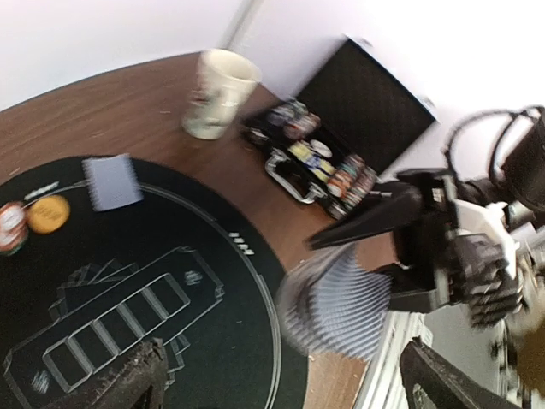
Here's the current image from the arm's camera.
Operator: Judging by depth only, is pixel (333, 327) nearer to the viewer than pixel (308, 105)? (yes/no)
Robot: Yes.
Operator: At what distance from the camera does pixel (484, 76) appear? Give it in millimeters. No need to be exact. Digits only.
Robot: 493
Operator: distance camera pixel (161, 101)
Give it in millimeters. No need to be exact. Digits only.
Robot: 494
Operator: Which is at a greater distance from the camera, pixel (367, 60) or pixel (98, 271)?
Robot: pixel (367, 60)
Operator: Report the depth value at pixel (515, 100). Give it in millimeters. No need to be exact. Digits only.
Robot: 476
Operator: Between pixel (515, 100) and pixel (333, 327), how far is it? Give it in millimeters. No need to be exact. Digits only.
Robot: 703
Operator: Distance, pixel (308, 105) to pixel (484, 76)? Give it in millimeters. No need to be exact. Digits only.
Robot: 443
